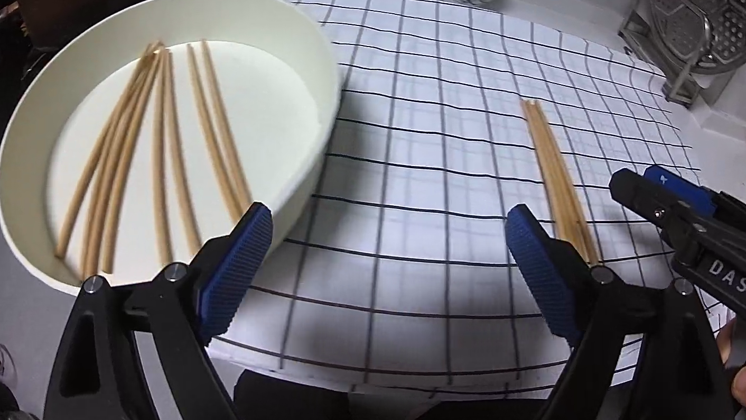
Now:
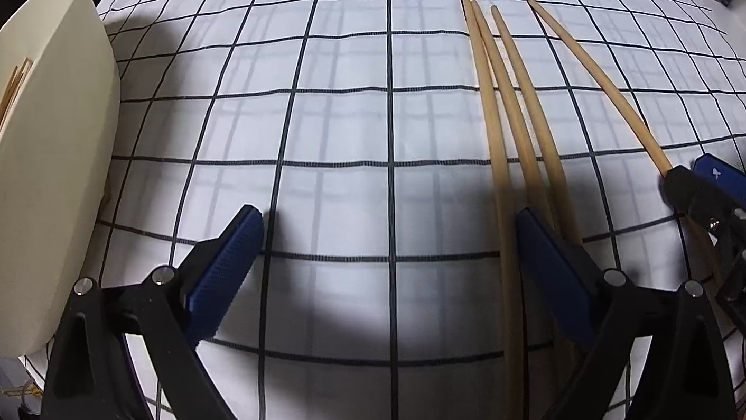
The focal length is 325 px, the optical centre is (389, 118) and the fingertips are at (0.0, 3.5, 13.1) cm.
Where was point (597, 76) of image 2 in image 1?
[590, 150]
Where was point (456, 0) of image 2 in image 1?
[517, 97]
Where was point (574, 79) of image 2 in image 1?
[577, 149]
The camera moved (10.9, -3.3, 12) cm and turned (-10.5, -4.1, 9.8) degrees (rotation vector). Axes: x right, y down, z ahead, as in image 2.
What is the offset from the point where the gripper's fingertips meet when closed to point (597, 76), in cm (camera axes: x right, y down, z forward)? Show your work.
Match in image 1: (590, 150)
Lens distortion: too large to triangulate
Estimated depth: about 15.4 cm
Right of the camera: about 11.7 cm
Down from the camera: about -2.4 cm
From the fingertips = (right, down, depth) - fingertips = (11.7, -2.4, 15.4) - (0.0, 3.5, 13.1) = (11.7, -5.9, 2.3) cm
Between the fingers? no
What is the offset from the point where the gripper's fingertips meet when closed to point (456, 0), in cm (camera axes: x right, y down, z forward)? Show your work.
Match in image 1: (517, 97)
Lens distortion: too large to triangulate
Estimated depth: about 19.0 cm
Right of the camera: about 4.1 cm
Down from the camera: about -7.4 cm
From the fingertips = (right, down, depth) - fingertips = (4.1, -7.4, 19.0) - (0.0, 3.5, 13.1) = (4.1, -10.9, 5.9) cm
Between the fingers? no
